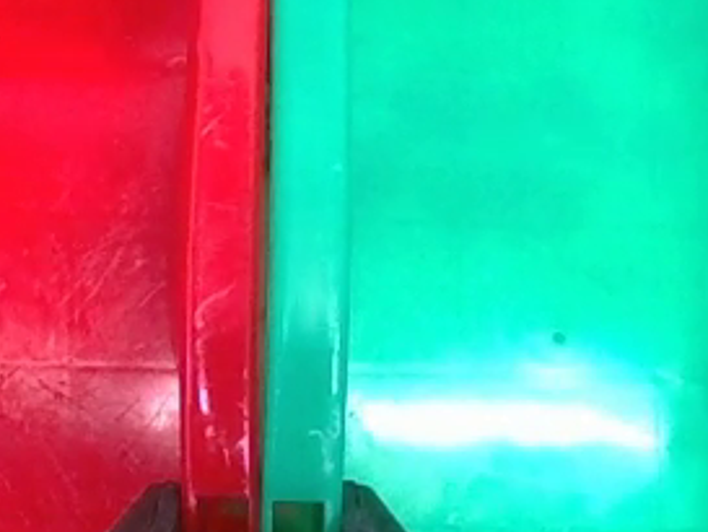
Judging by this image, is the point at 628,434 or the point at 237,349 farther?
the point at 628,434

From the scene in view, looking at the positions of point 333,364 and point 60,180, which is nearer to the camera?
point 333,364

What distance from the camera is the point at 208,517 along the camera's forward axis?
128 mm

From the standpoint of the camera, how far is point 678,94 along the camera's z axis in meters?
0.231

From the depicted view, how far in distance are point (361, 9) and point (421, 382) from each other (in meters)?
0.083

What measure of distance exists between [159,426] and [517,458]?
7.4 centimetres

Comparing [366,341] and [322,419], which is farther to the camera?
[366,341]

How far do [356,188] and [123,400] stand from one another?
6.6 centimetres

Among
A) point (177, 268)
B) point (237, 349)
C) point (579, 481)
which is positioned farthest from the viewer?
point (579, 481)

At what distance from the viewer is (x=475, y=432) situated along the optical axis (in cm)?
21.1

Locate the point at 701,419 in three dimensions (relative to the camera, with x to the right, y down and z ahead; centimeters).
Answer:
(7.2, 3.2, 21.5)

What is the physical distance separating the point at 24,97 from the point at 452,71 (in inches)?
3.64

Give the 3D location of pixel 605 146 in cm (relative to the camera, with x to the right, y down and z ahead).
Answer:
(5.3, -2.5, 22.7)

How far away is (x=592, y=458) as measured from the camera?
21.2cm

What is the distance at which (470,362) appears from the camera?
21.4 centimetres

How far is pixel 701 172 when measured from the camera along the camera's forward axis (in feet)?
0.745

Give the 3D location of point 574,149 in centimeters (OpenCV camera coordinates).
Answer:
(4.7, -2.4, 22.6)

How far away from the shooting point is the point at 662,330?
8.61 inches

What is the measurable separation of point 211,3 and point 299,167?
25 millimetres

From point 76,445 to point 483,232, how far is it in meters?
0.096

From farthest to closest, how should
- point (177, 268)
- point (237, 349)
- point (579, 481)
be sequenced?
point (579, 481) > point (177, 268) > point (237, 349)

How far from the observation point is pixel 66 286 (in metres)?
0.211

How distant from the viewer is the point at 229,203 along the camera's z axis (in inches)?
5.35
